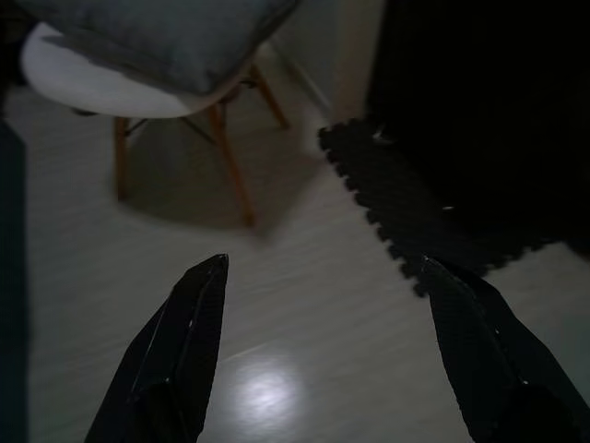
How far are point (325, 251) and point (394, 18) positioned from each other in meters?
0.569

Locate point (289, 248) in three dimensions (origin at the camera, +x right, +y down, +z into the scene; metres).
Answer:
(-0.010, 0.079, 0.921)

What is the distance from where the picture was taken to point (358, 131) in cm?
109.9

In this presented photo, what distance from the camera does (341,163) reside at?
104.1cm

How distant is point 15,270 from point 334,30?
3.079 feet

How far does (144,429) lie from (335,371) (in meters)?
0.811

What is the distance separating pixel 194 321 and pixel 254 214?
0.896 m

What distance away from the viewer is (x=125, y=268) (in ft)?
2.969

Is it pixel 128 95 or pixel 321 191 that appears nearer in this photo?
pixel 128 95

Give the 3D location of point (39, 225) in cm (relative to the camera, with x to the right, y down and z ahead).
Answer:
(-66.0, 2.4, 97.3)

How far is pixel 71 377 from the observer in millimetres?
814

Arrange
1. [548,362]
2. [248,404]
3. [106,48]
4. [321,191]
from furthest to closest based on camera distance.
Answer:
[321,191] → [248,404] → [106,48] → [548,362]

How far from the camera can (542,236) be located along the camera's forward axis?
91.6 cm

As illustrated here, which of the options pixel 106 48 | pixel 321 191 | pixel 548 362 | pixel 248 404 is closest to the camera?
pixel 548 362

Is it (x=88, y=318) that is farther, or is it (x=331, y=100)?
(x=331, y=100)

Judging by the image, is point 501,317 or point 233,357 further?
point 233,357

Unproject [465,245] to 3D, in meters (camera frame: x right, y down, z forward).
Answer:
(0.415, 0.069, 0.909)

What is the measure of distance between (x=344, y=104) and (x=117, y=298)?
788mm

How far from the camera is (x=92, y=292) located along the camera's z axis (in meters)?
0.882

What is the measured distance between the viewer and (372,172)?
3.361 ft

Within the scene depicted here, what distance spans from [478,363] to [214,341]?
0.060m

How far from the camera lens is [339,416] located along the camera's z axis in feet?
2.547

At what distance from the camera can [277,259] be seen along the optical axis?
90.9 cm
